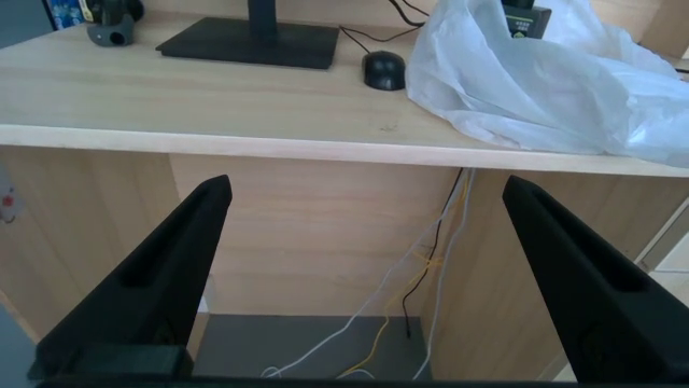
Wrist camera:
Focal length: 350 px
Pick the nearer of the spot at pixel (395,322) and the spot at pixel (615,260). Use a full sentence. When the spot at pixel (395,322) and the spot at pixel (615,260) are compared by distance to the camera, the closer is the spot at pixel (615,260).
How far does the camera sit from the spot at pixel (648,365)? In centimetres, please. No need to be exact. Use a full sentence. The spot at pixel (648,365) lies at roughly 7 centimeters from the camera.
Checking: how far is the spot at pixel (658,312) from my camera right now? In centimetres, please. No need to be exact. Use a full sentence. The camera sees the spot at pixel (658,312) at a depth of 7 centimeters.
